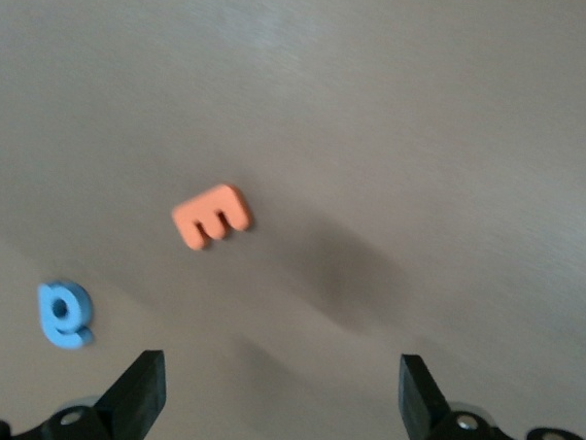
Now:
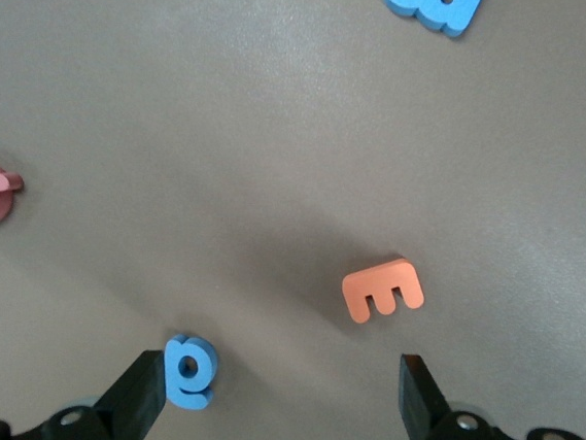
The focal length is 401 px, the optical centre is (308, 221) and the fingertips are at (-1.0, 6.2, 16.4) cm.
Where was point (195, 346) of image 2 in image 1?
[64, 290]
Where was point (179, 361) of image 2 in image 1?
[52, 303]
